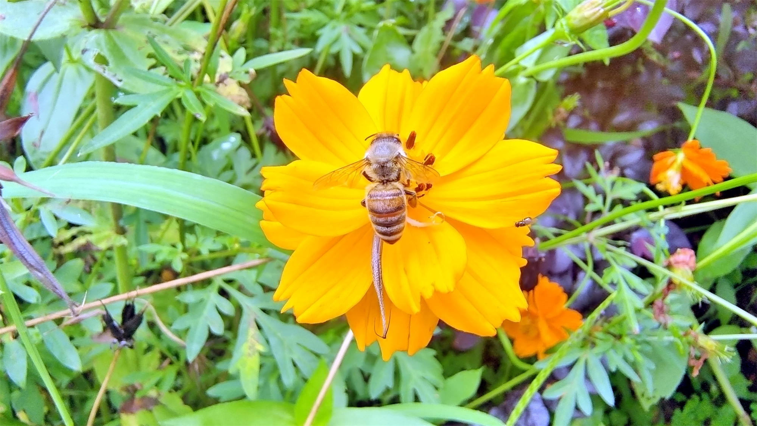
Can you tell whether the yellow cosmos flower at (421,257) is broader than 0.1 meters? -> No.
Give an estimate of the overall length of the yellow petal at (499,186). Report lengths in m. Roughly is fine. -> Measured along its longest side, the yellow petal at (499,186) is about 0.02 meters.
